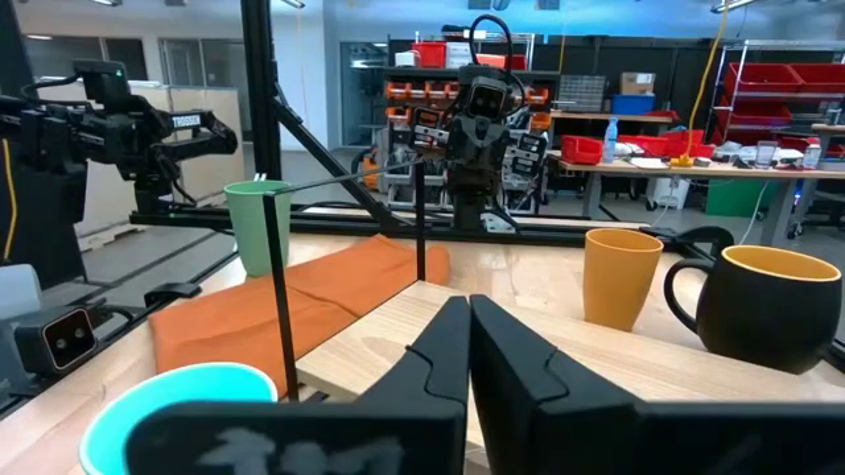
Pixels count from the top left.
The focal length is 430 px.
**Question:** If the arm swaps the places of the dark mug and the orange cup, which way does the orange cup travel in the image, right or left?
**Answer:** right

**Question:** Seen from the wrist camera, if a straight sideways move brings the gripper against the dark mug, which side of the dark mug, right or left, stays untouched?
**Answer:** right

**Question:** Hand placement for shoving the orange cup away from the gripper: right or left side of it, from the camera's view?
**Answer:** left

